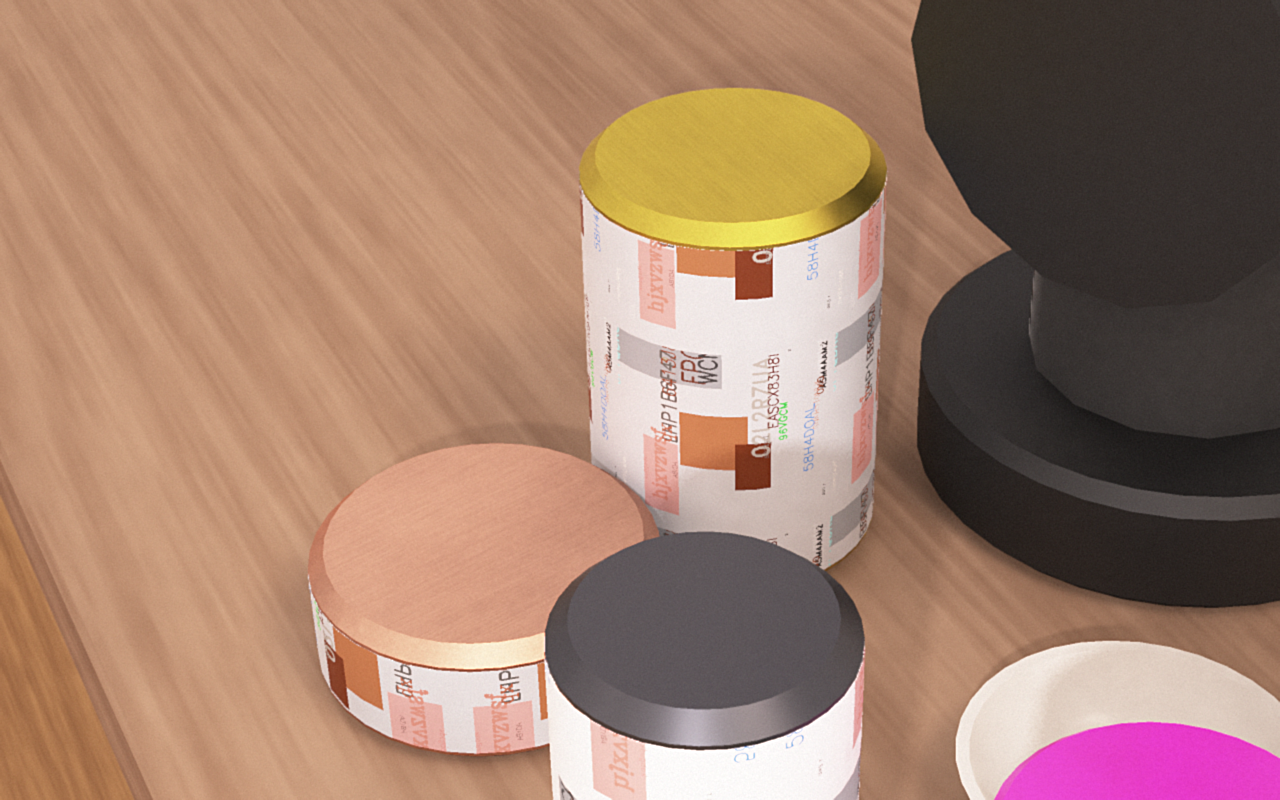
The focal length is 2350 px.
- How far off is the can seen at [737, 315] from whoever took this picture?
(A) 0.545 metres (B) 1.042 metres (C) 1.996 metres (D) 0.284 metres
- (A)
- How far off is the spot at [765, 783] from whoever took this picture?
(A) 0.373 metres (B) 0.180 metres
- (A)
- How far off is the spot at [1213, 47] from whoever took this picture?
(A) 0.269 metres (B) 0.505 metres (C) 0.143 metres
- (B)
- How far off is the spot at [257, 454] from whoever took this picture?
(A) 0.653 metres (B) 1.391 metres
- (A)
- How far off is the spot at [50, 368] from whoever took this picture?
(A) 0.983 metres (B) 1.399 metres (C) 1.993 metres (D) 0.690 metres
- (D)
